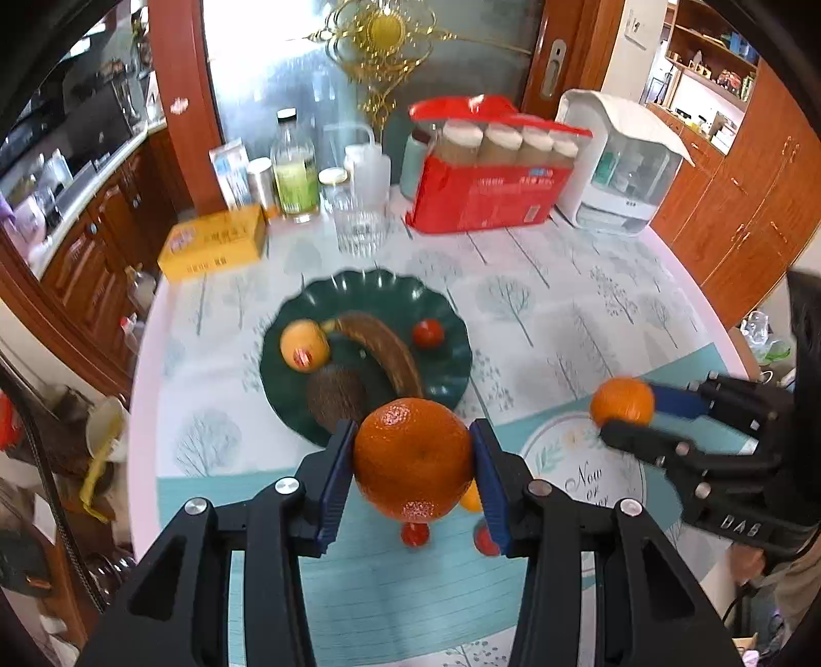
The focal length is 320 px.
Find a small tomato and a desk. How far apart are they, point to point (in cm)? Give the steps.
Small tomato: pixel (429, 334), depth ≈ 36.1 cm
Desk: pixel (565, 288), depth ≈ 46.6 cm
Offset in the image plane ≈ 24.6 cm
Depth offset = 46.6 − 36.1 = 10.5 cm
Total distance = √(offset in the image plane² + depth offset²) = √(24.6² + 10.5²) = 26.7 cm
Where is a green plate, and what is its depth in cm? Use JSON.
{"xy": [452, 359], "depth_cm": 36.3}
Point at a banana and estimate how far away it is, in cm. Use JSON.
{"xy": [383, 354], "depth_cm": 33.3}
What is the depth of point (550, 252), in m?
0.509
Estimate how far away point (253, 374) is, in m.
0.350
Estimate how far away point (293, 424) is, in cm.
29.9
